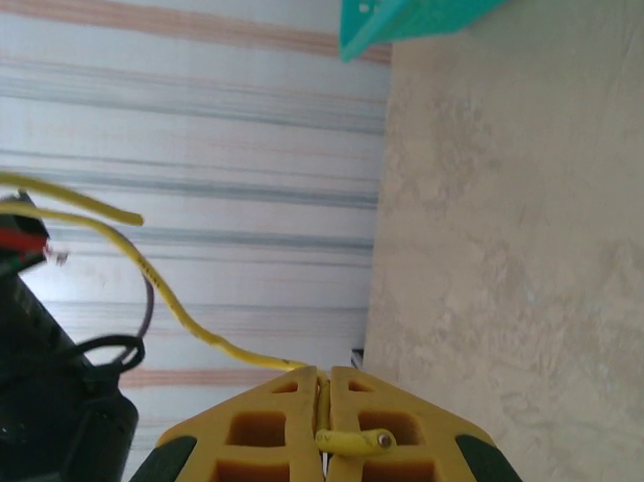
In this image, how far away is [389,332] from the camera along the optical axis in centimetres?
52.0

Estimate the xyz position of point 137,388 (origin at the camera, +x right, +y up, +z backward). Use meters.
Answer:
(-0.288, -0.230, -0.637)

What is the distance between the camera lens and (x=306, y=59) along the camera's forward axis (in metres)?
0.603

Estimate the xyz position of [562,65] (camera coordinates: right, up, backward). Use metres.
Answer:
(0.148, 0.108, -0.249)

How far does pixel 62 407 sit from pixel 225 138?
447 mm

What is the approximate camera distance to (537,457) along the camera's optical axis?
0.256 m

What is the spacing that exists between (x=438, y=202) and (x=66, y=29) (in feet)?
1.750

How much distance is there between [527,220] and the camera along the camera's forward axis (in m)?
0.275

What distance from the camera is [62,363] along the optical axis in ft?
0.721

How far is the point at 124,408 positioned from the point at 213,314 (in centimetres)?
36.5

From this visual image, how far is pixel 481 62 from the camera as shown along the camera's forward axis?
337 mm

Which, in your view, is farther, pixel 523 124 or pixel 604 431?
pixel 523 124

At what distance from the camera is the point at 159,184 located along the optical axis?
59.6 cm

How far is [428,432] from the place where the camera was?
0.064 meters

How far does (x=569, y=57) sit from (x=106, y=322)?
0.644 metres

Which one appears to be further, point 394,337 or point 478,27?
point 394,337

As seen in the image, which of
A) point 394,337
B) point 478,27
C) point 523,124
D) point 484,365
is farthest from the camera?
point 394,337
